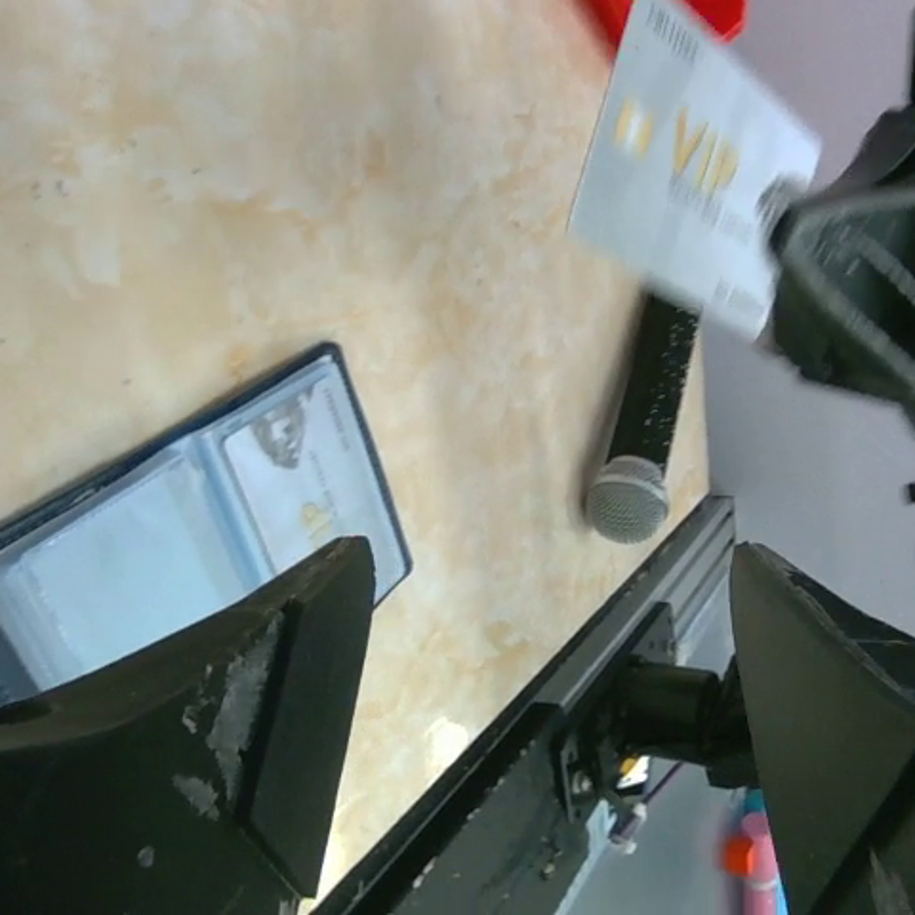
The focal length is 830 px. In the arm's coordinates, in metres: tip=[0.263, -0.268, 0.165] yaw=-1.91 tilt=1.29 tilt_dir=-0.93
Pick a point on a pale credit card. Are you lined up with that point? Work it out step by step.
Pale credit card: pixel (702, 142)
Where the gripper would land if lowered vertically: (62, 544)
Error right in the picture ~ 0.048 m
Error up in the picture ~ 0.094 m
Picture right, in the arm's axes = (cos(yaw), sin(yaw)) = (cos(-1.91), sin(-1.91)) = (-0.333, -0.943)
Picture up, in the arm's axes = (-sin(yaw), cos(yaw)) = (0.943, -0.333)
Move = error right * picture right + error up * picture up = 0.048 * (-0.333, -0.943) + 0.094 * (0.943, -0.333) = (0.073, -0.077) m
New position = tip + move = (0.263, -0.268) + (0.073, -0.077) = (0.336, -0.345) m
Length of the move = sqrt(0.073**2 + (-0.077)**2) = 0.106 m
Lined up (within 0.02 m)? 0.106 >= 0.02, so no
